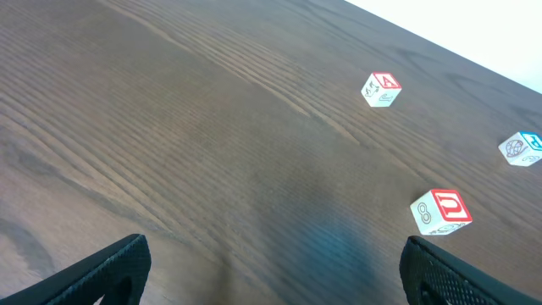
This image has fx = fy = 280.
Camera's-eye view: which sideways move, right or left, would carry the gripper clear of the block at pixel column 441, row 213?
left

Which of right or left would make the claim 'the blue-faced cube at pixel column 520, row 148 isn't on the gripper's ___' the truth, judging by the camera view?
left

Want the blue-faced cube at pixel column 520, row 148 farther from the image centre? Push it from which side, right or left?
left

